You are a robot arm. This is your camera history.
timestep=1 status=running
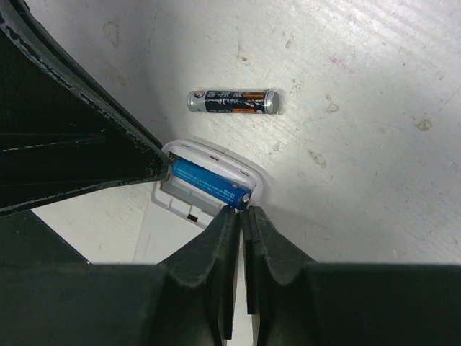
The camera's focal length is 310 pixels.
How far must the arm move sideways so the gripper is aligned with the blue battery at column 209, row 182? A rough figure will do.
15 millimeters left.
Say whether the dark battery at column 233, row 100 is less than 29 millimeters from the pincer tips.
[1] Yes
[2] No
[2] No
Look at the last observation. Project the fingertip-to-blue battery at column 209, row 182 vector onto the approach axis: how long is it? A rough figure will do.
10 millimeters.
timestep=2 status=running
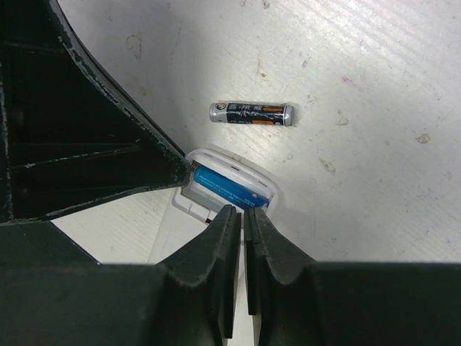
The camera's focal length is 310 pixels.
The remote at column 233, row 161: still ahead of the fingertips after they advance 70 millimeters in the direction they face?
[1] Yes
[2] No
[2] No
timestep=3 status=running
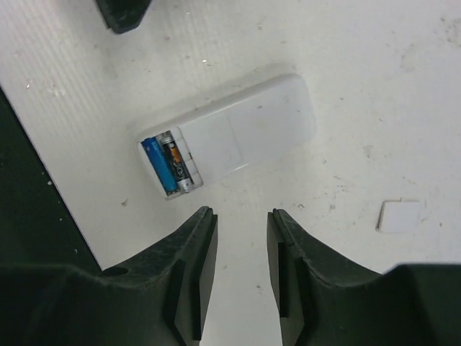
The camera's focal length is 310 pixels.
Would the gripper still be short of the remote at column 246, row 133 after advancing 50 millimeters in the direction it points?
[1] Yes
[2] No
[1] Yes
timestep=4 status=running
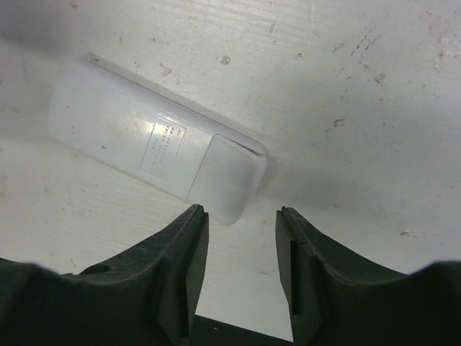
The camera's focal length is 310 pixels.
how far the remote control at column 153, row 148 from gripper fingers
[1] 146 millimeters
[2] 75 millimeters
[2] 75 millimeters
